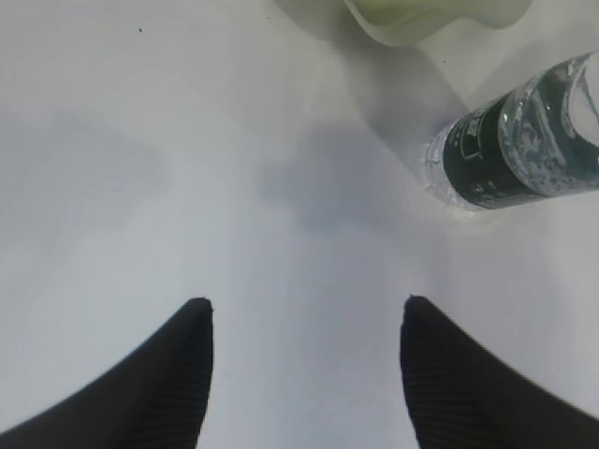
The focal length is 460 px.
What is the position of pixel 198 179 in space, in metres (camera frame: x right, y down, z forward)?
(-0.056, -0.017, 0.256)

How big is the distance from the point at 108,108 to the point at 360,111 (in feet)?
0.469

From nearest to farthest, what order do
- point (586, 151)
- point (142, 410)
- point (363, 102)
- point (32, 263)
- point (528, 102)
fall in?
1. point (142, 410)
2. point (586, 151)
3. point (528, 102)
4. point (32, 263)
5. point (363, 102)

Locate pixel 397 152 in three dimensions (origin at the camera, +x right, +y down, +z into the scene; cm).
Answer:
(5.9, -3.5, 28.0)

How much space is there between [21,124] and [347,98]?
178 mm

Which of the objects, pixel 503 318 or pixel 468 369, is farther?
pixel 503 318

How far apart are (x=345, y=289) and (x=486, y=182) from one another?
3.80 inches

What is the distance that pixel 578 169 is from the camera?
0.586ft

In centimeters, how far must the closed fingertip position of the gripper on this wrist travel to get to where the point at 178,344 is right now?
3.9

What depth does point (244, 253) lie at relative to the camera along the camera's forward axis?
258mm

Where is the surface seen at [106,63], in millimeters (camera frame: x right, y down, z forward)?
(-105, -79, 252)

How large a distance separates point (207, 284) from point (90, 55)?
0.456ft

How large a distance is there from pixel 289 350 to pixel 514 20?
0.234 metres

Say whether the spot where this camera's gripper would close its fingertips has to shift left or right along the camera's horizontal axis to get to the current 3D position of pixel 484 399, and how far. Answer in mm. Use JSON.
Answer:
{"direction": "right", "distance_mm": 27}

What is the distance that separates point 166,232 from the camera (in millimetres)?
251

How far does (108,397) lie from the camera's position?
0.244 feet

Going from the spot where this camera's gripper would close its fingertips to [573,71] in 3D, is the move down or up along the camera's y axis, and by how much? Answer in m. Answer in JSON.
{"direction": "up", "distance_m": 0.084}

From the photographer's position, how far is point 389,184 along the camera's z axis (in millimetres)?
278

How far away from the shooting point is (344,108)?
0.276 metres

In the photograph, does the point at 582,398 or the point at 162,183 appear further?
the point at 582,398

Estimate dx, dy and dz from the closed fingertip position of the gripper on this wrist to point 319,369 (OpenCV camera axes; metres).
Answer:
(0.009, 0.059, 0.140)

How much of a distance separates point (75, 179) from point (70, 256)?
4.1 cm

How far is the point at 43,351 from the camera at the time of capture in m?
0.235

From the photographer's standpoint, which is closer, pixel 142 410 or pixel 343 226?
pixel 142 410

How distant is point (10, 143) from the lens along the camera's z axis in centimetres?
24.0

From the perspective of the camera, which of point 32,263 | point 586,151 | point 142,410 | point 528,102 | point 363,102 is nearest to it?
point 142,410

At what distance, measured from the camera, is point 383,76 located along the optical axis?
282mm
